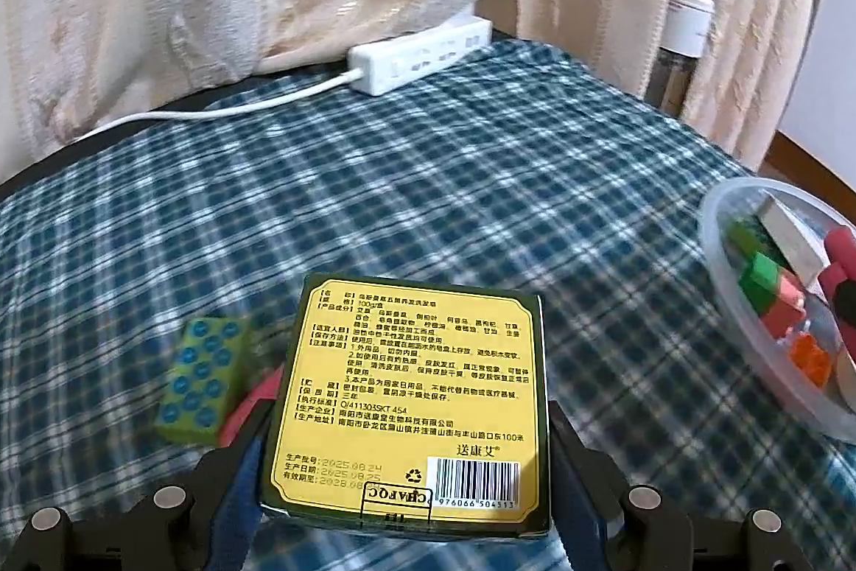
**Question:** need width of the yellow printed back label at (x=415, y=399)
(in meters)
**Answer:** 0.063 m

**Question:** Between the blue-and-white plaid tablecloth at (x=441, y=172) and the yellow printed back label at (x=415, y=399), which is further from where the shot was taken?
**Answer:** the blue-and-white plaid tablecloth

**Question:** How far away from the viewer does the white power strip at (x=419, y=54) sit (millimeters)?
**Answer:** 397 mm

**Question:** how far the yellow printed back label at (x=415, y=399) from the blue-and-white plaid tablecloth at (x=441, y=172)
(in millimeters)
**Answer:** 231 mm

